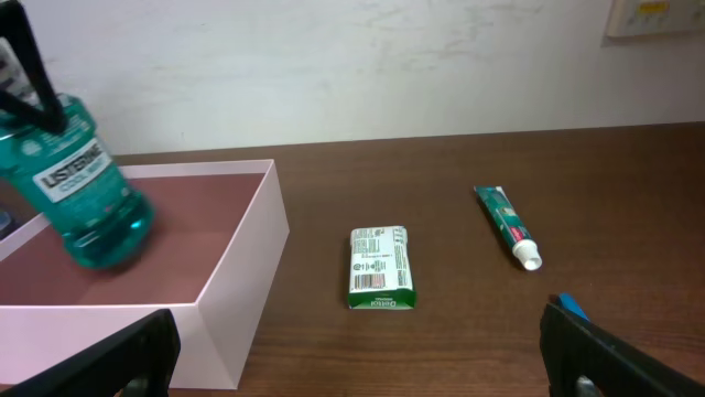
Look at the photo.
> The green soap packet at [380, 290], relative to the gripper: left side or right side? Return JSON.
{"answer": "right"}
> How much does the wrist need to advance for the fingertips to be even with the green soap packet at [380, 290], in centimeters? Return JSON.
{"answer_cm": 16}
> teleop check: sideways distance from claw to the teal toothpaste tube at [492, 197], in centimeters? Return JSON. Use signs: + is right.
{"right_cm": 16}
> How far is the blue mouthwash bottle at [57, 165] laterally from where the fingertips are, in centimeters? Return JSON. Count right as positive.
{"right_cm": -22}
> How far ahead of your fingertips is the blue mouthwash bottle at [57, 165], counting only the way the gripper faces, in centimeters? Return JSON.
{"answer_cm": 18}
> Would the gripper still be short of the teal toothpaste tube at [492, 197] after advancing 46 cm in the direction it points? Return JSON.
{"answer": false}
